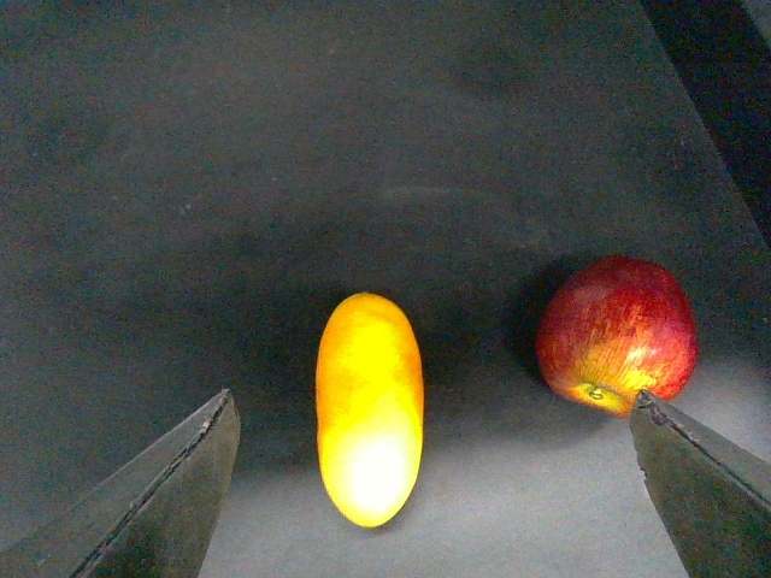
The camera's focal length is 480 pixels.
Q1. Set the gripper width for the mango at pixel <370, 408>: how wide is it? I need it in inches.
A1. 2.1 inches, roughly.

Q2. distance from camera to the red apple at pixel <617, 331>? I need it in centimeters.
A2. Somewhere near 22.3 centimeters.

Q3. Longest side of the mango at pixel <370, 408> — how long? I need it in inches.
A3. I'd say 4.5 inches.

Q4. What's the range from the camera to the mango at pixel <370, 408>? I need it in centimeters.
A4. Roughly 22.0 centimeters.

